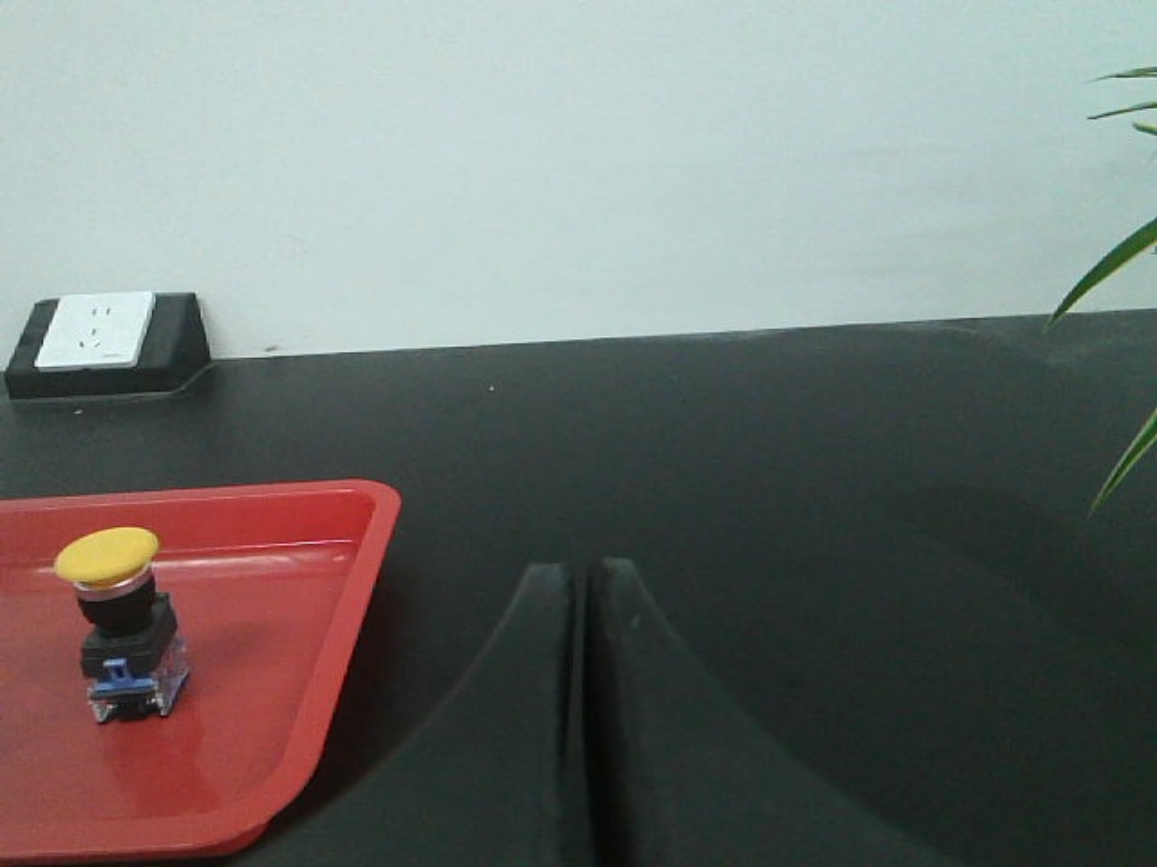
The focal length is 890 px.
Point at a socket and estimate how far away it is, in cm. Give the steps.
Location: (94, 333)
Endpoints: (47, 331), (145, 331)
Size in the image = 145 − 47 = 98 px
True size ≈ 8.8 cm
Depth = focal length × true size ÷ size in the image = 890 × 8.8 ÷ 98 = 79.9 cm
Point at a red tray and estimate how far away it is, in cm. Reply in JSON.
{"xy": [266, 568], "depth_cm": 50.2}
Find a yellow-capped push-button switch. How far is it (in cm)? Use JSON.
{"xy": [102, 559], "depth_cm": 36.9}
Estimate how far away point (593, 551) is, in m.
0.50
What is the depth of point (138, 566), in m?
0.37
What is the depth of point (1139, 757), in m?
0.34
